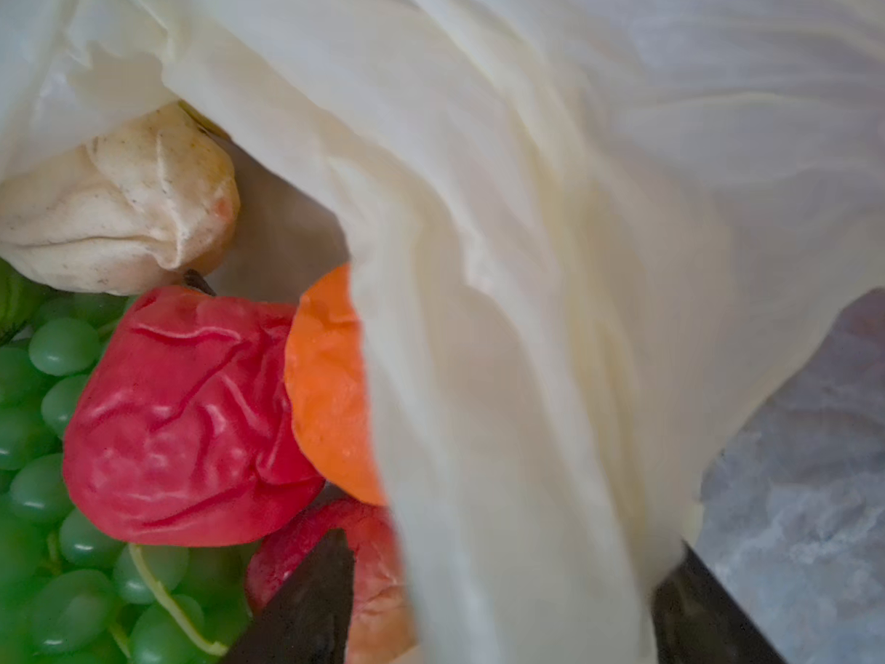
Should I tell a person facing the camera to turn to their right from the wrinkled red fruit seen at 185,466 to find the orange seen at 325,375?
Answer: no
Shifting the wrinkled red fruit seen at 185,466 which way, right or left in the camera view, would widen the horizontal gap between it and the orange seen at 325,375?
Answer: left
